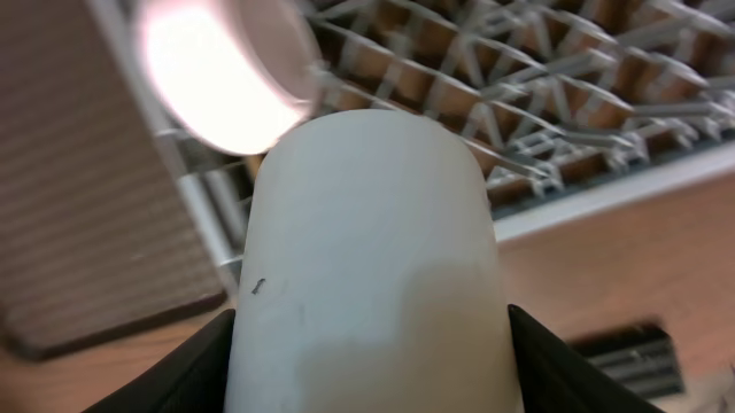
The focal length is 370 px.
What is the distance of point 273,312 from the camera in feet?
0.242

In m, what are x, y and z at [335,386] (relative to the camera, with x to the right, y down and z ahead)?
(-0.005, 0.031, 0.063)

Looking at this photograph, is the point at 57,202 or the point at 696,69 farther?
the point at 57,202

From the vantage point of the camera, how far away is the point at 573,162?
1.000 feet

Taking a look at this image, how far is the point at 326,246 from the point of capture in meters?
0.076

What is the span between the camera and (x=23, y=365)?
420 millimetres

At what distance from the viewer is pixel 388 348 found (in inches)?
2.56

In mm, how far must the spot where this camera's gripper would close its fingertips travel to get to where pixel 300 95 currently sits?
179

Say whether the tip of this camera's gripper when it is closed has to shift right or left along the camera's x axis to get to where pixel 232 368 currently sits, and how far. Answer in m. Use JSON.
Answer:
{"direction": "left", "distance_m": 0.028}

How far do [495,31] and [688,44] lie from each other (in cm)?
14.4

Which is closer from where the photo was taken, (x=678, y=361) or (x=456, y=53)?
(x=456, y=53)

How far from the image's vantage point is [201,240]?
361 mm

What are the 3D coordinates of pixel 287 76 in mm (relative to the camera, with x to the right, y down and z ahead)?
(-46, -78, 227)

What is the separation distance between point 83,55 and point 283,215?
14.50 inches

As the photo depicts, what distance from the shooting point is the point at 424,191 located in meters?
0.083

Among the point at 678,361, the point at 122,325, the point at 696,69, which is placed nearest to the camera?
the point at 696,69

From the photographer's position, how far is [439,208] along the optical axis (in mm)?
83

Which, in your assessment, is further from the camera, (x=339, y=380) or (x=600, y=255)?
(x=600, y=255)

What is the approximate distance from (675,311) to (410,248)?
0.387 metres

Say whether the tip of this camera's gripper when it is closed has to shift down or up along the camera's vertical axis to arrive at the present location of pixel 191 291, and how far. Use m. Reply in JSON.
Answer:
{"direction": "down", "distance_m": 0.054}

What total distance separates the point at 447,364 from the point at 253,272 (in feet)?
0.150

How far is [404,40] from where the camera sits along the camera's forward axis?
30.0 cm

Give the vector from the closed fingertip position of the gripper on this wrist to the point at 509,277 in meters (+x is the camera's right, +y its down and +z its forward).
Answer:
(0.135, 0.032, 0.250)

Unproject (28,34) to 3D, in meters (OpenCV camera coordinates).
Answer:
(-0.303, -0.153, 0.334)

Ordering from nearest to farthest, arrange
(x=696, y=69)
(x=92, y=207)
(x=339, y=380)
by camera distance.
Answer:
(x=339, y=380), (x=696, y=69), (x=92, y=207)

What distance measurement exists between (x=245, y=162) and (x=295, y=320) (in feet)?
0.886

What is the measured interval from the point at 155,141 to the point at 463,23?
0.945 ft
